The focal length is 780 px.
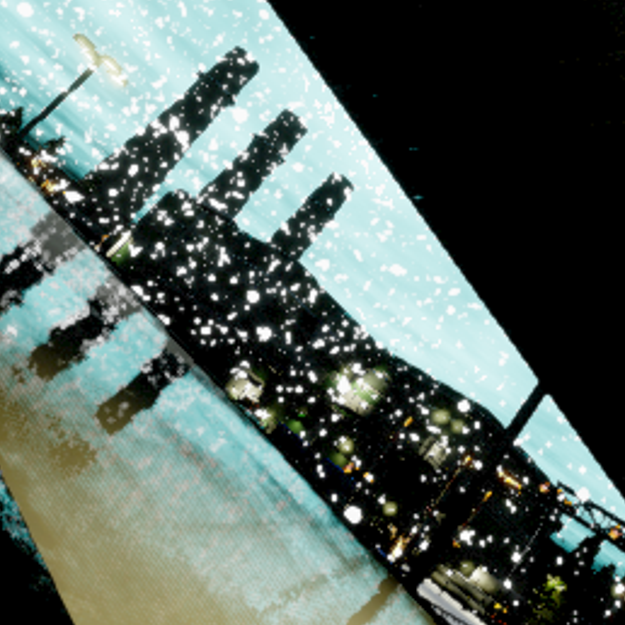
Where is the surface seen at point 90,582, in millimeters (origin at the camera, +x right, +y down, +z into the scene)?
(-332, 426, 1423)

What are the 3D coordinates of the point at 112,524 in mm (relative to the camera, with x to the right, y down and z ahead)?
(-367, 409, 1729)

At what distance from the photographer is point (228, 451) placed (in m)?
3.49

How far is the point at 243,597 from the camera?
1.93 metres

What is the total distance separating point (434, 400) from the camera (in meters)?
76.0

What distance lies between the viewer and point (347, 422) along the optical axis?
77312 millimetres

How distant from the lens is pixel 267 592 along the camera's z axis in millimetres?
2105

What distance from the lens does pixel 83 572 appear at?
143 centimetres

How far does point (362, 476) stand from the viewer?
141 feet

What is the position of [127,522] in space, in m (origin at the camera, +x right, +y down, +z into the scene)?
(-0.36, 0.42, 1.80)

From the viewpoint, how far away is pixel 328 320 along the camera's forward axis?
78.1 m

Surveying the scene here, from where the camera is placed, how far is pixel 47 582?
4.11 feet
